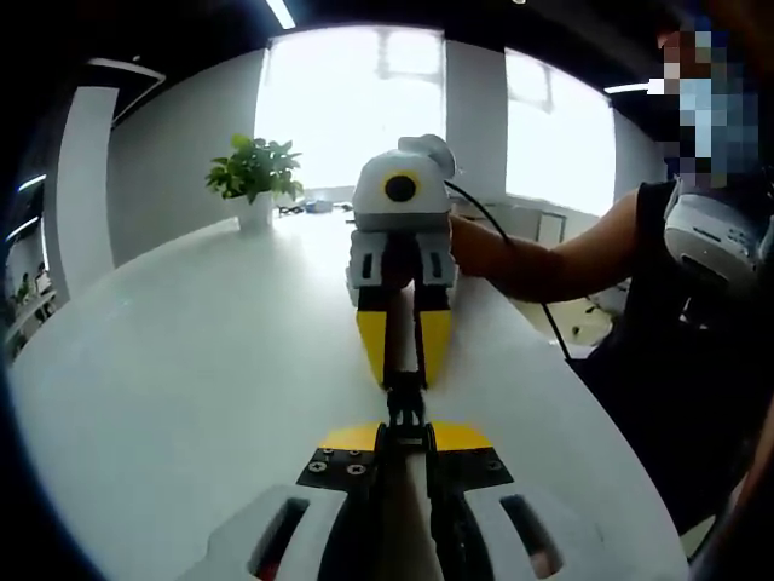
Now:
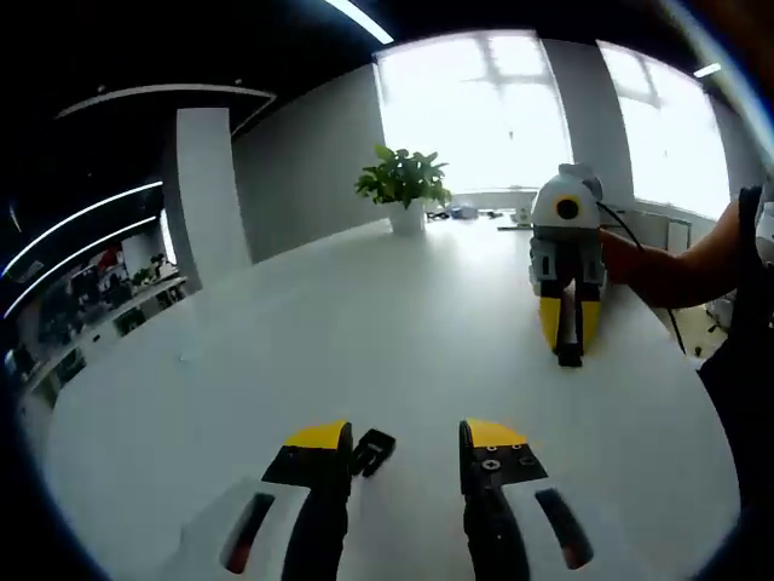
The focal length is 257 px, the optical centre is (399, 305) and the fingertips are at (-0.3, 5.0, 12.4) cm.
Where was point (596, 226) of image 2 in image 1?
[445, 212]
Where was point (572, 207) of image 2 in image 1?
[407, 186]
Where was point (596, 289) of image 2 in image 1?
[443, 293]
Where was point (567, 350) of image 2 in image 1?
[404, 382]
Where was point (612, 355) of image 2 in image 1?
[473, 373]
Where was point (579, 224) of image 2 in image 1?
[417, 208]
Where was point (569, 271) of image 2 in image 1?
[400, 272]
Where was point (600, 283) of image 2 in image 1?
[449, 284]
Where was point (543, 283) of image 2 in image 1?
[362, 291]
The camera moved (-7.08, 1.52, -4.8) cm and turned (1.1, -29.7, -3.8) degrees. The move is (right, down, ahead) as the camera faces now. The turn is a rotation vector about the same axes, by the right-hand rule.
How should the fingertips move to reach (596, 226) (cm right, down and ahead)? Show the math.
Match in image 1: (445, 212)
Lens distortion: too large to triangulate
Estimated depth ~ 19.9 cm
Right of the camera ~ 20.4 cm
Down from the camera ~ -8.1 cm
From the fingertips = (right, down, depth) - fingertips = (20.4, -8.1, 19.9) - (-0.3, 5.0, 12.4) = (20.7, -13.1, 7.5) cm
Between the fingers? no
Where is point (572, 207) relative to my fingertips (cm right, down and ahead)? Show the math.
Match in image 1: (407, 186)
Lens distortion: too large to triangulate
Estimated depth ~ 20.0 cm
Right of the camera ~ 17.2 cm
Down from the camera ~ -9.7 cm
From the fingertips = (right, down, depth) - fingertips = (17.2, -9.7, 20.0) - (-0.3, 5.0, 12.4) = (17.5, -14.7, 7.6) cm
Between the fingers? no
